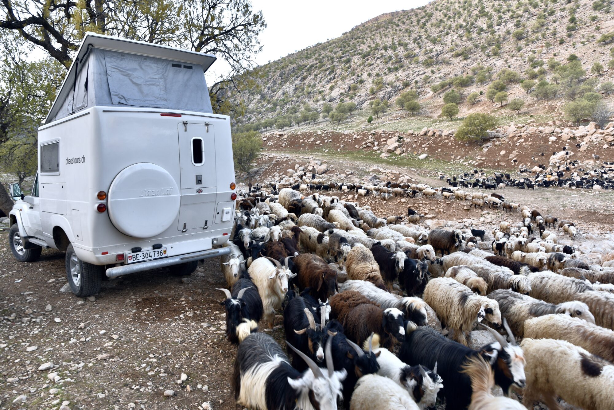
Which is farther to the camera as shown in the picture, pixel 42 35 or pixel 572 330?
pixel 42 35

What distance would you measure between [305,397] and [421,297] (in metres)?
4.50

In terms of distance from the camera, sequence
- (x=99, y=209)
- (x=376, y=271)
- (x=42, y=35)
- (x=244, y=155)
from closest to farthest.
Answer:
(x=99, y=209) → (x=376, y=271) → (x=42, y=35) → (x=244, y=155)

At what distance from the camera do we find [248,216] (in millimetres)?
10180

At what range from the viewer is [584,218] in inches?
551

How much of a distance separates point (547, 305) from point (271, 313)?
427 centimetres

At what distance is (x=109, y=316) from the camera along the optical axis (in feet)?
16.8

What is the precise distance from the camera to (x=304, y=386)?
2.92 m

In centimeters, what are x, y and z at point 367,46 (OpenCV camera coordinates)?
(1237, -3233, 6800)

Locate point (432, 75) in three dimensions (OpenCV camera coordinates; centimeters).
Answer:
(1908, -1971, 5081)

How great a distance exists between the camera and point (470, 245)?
1066 cm

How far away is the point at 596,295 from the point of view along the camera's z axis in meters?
5.41

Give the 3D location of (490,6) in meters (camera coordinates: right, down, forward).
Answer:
(32.21, -34.93, 58.59)

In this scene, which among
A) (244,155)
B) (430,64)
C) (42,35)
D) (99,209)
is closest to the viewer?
(99,209)

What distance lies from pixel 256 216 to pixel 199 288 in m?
4.22

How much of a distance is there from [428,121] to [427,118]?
2949mm

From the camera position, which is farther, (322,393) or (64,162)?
(64,162)

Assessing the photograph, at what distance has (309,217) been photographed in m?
11.2

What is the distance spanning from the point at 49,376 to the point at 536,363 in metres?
5.50

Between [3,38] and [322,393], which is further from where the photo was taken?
[3,38]

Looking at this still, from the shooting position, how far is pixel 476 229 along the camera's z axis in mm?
12305

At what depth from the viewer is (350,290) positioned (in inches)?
217

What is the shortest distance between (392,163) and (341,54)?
172ft
